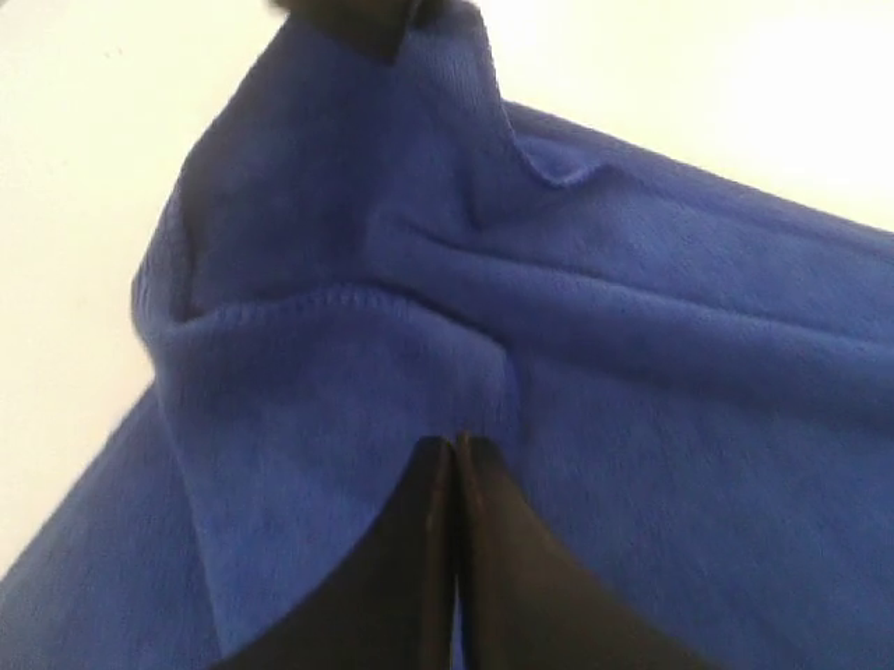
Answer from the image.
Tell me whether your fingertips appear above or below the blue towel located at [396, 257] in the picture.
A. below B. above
A
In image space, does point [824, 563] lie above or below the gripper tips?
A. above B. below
B
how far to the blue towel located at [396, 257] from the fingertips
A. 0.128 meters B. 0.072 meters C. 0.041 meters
A
